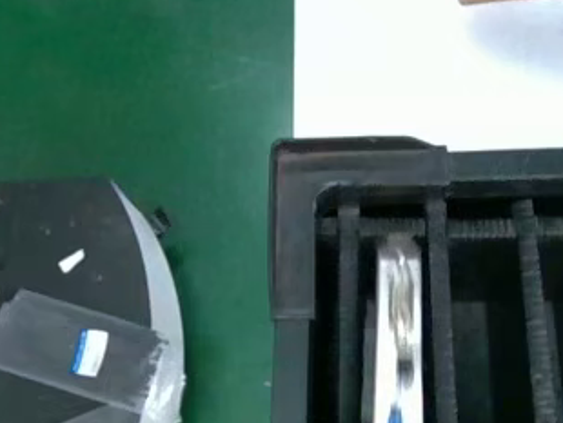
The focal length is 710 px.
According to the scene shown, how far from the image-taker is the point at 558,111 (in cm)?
46.6

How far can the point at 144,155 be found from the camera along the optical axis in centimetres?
131.0

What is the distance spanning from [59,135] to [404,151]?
3.759ft

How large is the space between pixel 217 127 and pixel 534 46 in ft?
2.869

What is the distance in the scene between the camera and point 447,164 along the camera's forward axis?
1.012 ft

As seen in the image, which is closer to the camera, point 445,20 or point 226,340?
point 445,20

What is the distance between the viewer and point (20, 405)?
35.58 inches

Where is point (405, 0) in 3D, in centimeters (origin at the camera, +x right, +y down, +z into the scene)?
(9.2, -15.6, 51.6)

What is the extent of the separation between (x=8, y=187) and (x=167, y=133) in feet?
1.208

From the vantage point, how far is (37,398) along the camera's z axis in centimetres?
90.3

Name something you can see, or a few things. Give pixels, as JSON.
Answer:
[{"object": "graphics card", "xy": [396, 367]}]

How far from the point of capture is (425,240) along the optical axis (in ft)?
1.015

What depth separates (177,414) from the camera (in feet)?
3.144

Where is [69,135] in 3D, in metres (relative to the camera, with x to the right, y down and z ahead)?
(-0.391, -0.143, 1.349)

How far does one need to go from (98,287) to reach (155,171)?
15.34 inches

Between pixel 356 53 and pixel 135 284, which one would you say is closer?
pixel 356 53

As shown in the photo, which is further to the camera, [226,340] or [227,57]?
[227,57]

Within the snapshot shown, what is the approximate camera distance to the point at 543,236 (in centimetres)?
31.2
